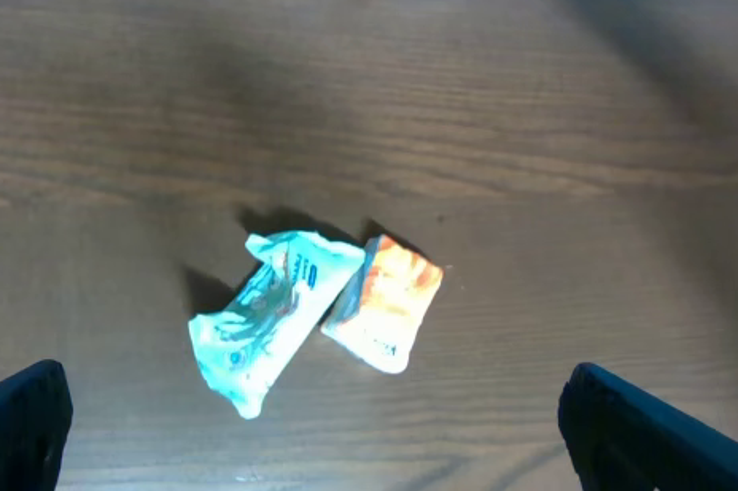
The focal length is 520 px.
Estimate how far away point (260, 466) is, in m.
0.31
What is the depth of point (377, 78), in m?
0.40
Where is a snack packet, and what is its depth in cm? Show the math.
Pixel: (374, 321)
Edge pixels: (359, 355), (414, 253)
Apparent size = √((414 - 359)² + (355 - 253)²) = 116 px
Real size ≈ 7.4 cm
Depth = focal length · real size / apparent size = 520 · 7.4 / 116 = 33.2 cm
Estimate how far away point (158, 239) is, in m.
0.34
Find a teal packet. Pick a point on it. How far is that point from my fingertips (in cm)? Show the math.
Where the fingertips would meet: at (308, 391), depth ≈ 9.5 cm
Teal packet: at (247, 337), depth ≈ 29.6 cm
Ahead = object depth - fingertip depth = 29.6 - 9.5 = 20.1 cm
Right of the fingertips ≈ -3.7 cm
Down from the fingertips ≈ 4.0 cm
Distance = √(ahead² + right² + down²) = √(20.1² + (-3.7)² + 4.0²) = 20.8 cm
